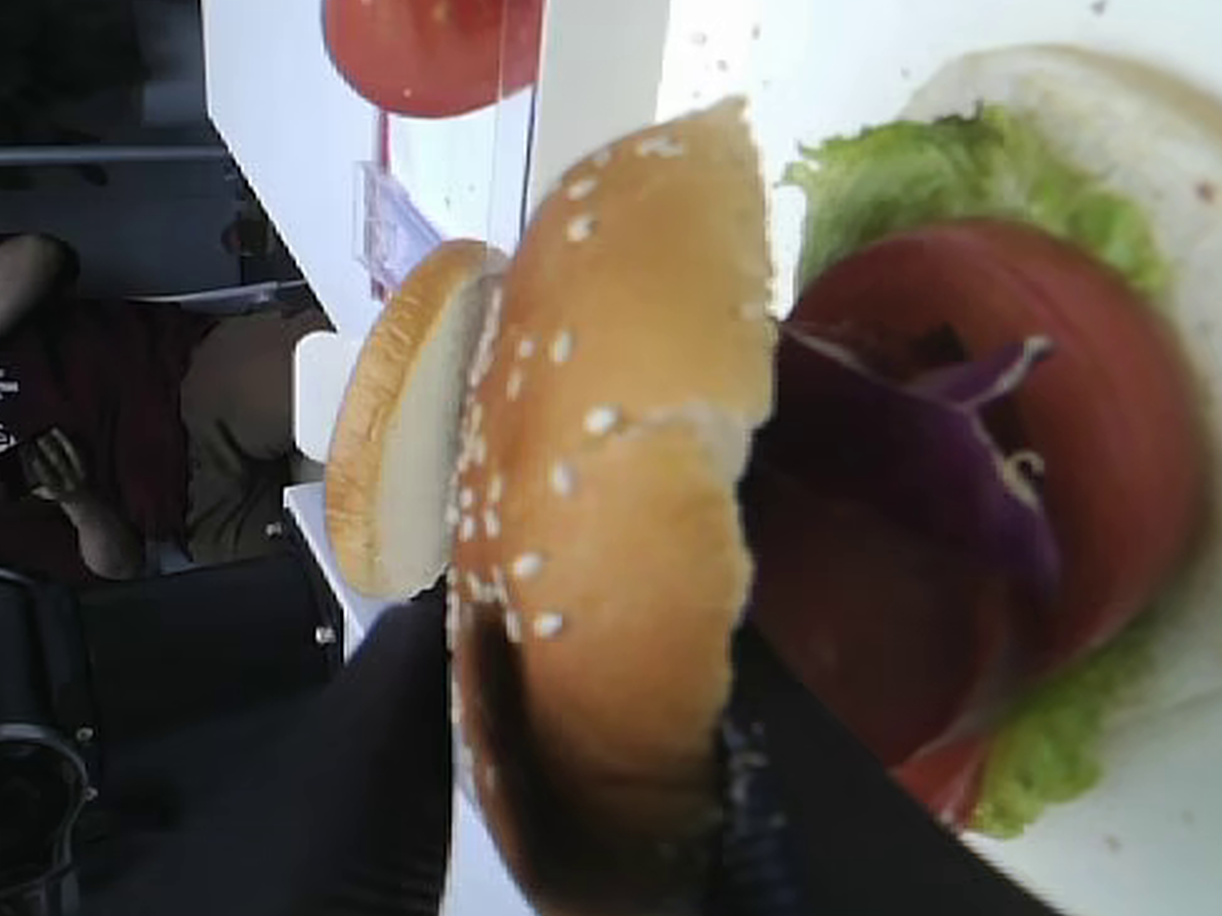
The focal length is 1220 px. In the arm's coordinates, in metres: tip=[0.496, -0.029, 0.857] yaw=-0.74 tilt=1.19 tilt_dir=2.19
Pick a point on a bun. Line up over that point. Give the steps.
Bun: at (613, 452)
Where the gripper would land: (1178, 594)
Offset right in the picture ≈ 0.022 m, after correcting for the viewing angle (in raw pixels, the point is left of the landing spot)
Offset up in the picture ≈ 0.031 m
Picture right, in the arm's axes = (cos(yaw), sin(yaw)) = (cos(-0.74), sin(-0.74)) = (0.738, -0.674)
Picture up, in the arm's axes = (-sin(yaw), cos(yaw)) = (0.674, 0.738)
Move = offset right × picture right + offset up × picture up = 0.022 × (0.738, -0.674) + 0.031 × (0.674, 0.738) = (0.037, 0.008) m
Target = tip + move = (0.496, -0.029) + (0.037, 0.008) = (0.533, -0.021) m
Length of the move = √(0.037² + 0.008²) = 0.038 m
Lined up before moving (within 0.02 m)? 0.038 ≥ 0.02, so no
